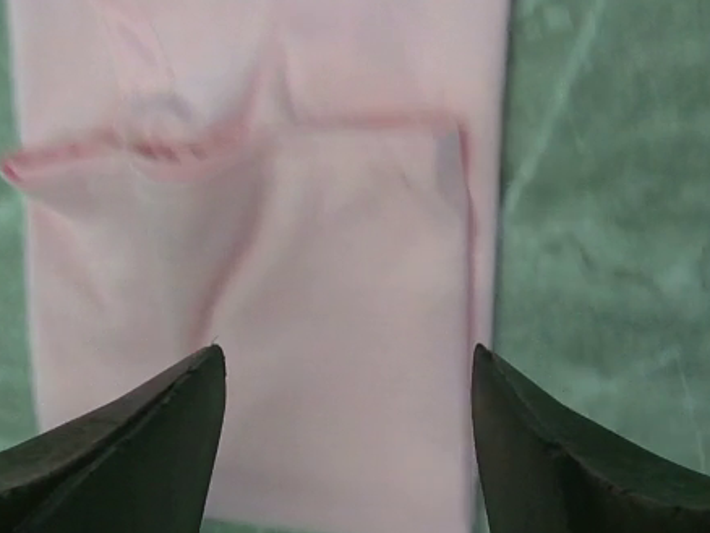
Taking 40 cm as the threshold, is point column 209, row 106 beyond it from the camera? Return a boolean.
False

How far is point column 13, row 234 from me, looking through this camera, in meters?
It's roughly 0.33 m from the lens.

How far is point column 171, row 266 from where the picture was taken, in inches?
12 in, roughly.

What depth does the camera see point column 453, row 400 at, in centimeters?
Its depth is about 28 cm.

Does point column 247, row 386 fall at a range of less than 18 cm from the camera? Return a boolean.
False

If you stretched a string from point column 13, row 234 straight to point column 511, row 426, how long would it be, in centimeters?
Close to 31 cm.

